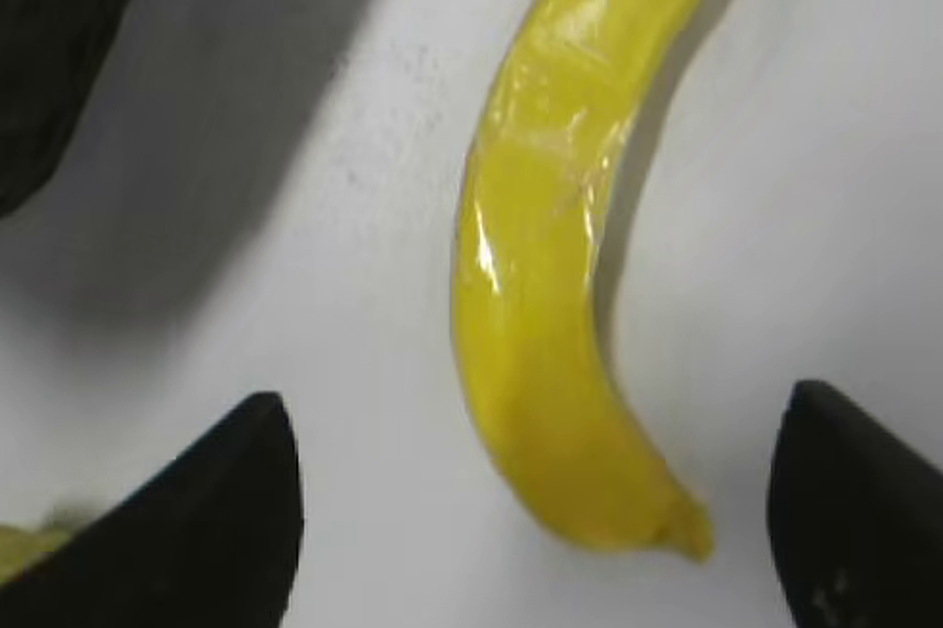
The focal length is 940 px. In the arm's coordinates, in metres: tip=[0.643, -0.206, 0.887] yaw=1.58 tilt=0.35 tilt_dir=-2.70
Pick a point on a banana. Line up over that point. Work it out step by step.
Banana: at (544, 270)
Where the gripper would land: (587, 351)
Offset right in the image ≈ -0.009 m
Offset up in the image ≈ 0.017 m
Image right, in the arm's axes = (cos(yaw), sin(yaw)) = (cos(1.58), sin(1.58)) = (-0.009, 1.000)
Image up, in the arm's axes = (-sin(yaw), cos(yaw)) = (-1.000, -0.009)
Move = offset right × image right + offset up × image up = -0.009 × (-0.009, 1.000) + 0.017 × (-1.000, -0.009) = (-0.017, -0.009) m
New position = tip + move = (0.643, -0.206) + (-0.017, -0.009) = (0.626, -0.215) m
Length of the move = √((-0.017)² + (-0.009)²) = 0.019 m
Lined up to begin with (within 0.02 m)? 0.019 < 0.02, so yes
